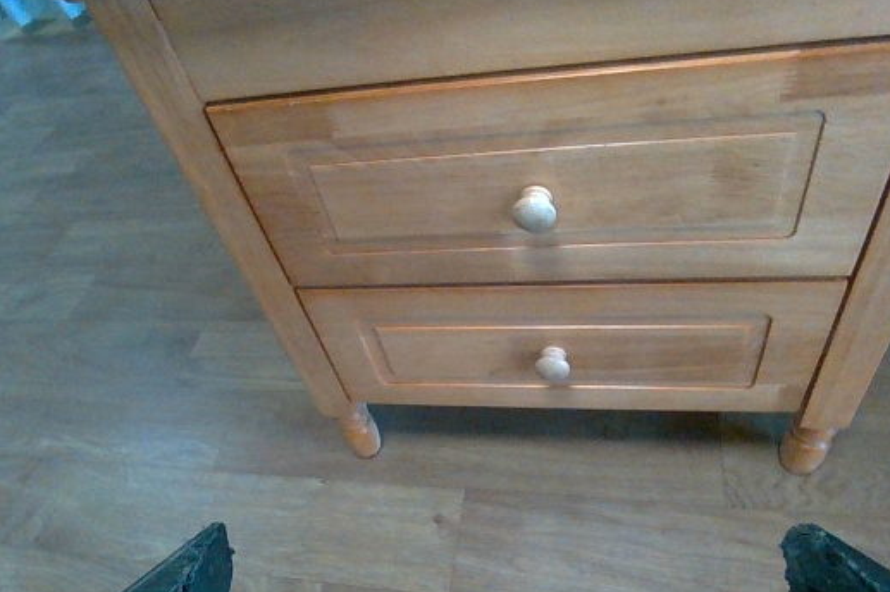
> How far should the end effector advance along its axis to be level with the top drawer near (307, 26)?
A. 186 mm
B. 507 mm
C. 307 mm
C.
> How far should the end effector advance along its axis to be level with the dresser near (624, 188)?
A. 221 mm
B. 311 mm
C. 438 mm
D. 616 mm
B.
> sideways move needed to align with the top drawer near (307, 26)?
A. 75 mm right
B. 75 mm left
B.
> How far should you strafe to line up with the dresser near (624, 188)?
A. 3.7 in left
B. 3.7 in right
B.
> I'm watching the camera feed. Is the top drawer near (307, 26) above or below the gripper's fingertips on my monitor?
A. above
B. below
A.
